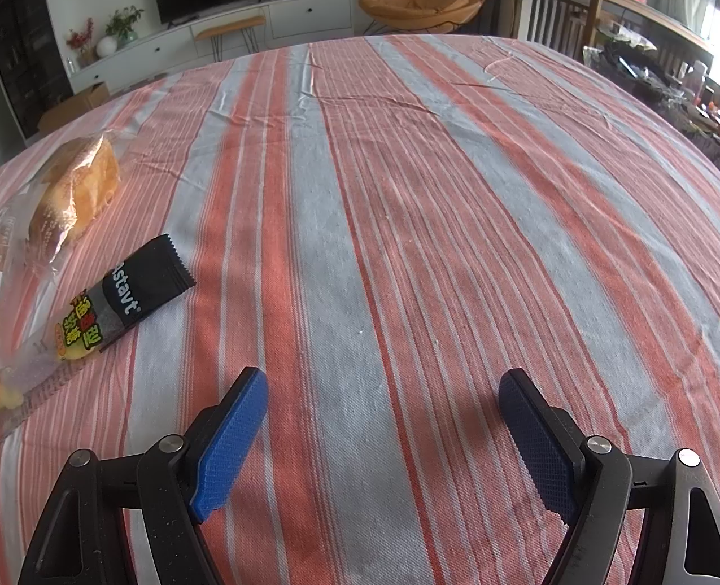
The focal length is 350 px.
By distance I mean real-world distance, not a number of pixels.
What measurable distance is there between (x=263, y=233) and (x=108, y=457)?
133 millimetres

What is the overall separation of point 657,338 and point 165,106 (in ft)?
1.570

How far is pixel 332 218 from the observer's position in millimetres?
176

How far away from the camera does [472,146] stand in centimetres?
21.3

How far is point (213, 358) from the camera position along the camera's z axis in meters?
0.133

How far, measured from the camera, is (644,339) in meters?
0.121

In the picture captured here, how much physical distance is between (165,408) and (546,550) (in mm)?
151

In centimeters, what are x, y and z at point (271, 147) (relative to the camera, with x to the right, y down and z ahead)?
(-6.4, -10.2, 22.5)

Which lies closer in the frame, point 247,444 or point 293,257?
point 247,444

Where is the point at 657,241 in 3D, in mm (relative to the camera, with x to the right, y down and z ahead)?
(183, -29, 155)

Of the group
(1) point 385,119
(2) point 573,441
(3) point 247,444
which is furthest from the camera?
(1) point 385,119

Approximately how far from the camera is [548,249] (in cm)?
15.6

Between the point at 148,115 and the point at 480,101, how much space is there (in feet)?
1.166

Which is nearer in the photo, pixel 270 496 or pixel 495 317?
pixel 270 496

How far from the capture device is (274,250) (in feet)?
0.543

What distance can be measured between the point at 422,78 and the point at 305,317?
11.19 inches

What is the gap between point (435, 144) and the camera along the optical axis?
216 millimetres

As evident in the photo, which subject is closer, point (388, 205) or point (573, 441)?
point (573, 441)

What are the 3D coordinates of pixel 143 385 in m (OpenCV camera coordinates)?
(-0.094, 0.041, 0.126)

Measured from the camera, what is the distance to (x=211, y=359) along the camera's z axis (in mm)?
133

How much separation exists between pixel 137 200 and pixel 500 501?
26.8cm

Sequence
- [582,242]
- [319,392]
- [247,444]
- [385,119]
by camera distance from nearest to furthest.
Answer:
[247,444] < [319,392] < [582,242] < [385,119]

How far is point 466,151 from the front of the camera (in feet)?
0.689
